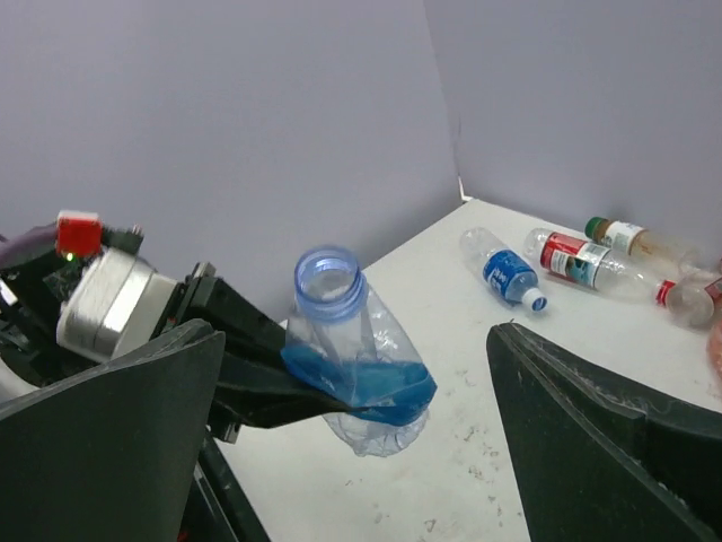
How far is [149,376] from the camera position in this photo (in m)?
0.10

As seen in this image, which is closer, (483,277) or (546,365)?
(546,365)

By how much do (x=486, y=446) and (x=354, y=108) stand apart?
612 mm

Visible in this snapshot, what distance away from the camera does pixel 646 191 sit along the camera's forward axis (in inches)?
29.44

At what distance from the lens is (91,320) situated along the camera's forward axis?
0.22 m

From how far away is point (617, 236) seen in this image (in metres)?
0.77

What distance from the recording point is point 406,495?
56.3 cm

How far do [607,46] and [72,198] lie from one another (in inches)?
30.77

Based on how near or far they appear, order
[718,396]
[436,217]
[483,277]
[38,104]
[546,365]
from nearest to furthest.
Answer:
[546,365], [718,396], [38,104], [483,277], [436,217]

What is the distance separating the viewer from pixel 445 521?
0.53 metres

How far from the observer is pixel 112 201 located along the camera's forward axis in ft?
2.35

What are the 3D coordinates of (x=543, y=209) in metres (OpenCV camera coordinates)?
(0.353, -0.119, 0.944)

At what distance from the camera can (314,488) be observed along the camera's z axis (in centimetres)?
60.4

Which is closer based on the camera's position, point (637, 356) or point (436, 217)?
point (637, 356)

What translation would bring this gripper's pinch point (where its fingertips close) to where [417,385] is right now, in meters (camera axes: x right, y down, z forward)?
(0.033, 0.043, 0.112)

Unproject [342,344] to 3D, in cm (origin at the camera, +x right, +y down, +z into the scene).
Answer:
(-0.9, 3.6, 23.8)

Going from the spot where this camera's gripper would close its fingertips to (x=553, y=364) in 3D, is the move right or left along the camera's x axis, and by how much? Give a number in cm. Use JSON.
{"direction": "right", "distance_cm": 4.4}

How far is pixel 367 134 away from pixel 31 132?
53.5 centimetres

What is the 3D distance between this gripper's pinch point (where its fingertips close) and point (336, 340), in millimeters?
91

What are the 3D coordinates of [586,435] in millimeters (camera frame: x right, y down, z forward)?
(40, 29, 87)

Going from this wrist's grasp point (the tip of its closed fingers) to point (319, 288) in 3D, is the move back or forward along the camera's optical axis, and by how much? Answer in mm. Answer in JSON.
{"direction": "forward", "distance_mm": 65}

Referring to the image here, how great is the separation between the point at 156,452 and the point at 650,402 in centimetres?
9.7

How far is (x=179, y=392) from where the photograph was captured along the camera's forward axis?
117 mm

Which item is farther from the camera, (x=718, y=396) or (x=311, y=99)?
(x=311, y=99)

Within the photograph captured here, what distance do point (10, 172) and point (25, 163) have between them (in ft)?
0.07

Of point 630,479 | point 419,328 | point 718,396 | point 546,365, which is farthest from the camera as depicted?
point 419,328

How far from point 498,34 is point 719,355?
58.7cm
